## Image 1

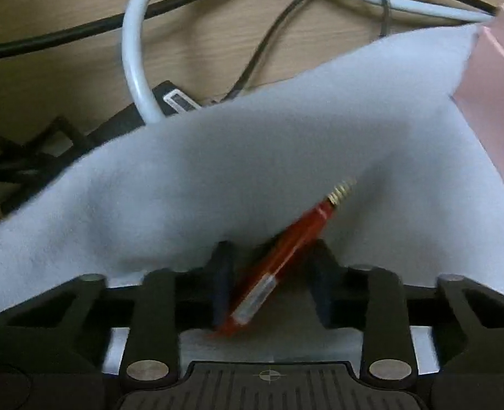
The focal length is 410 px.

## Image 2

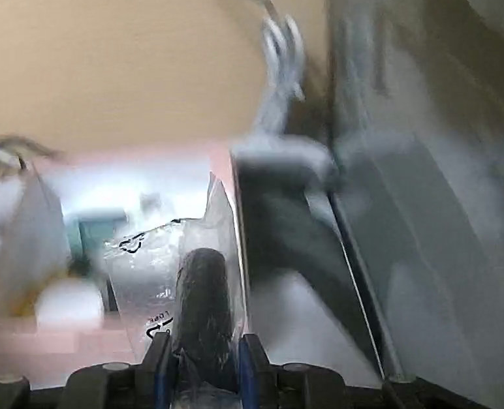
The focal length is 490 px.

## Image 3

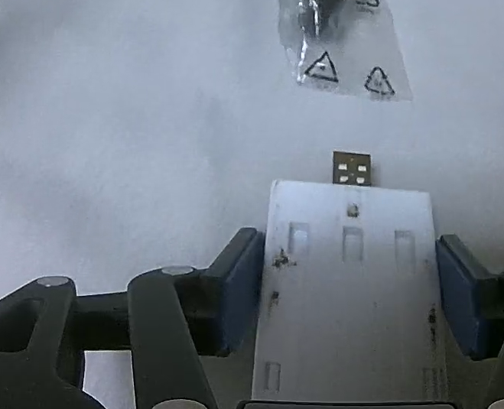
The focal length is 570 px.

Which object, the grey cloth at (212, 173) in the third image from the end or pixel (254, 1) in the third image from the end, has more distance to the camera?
Pixel (254, 1) in the third image from the end.
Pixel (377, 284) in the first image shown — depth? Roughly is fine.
About 10cm.
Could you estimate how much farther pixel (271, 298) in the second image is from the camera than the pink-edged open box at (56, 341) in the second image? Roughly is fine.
About 9cm.
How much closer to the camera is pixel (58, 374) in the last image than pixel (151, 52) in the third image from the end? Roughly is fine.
12cm.
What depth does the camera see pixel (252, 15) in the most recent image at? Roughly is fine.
About 23cm.
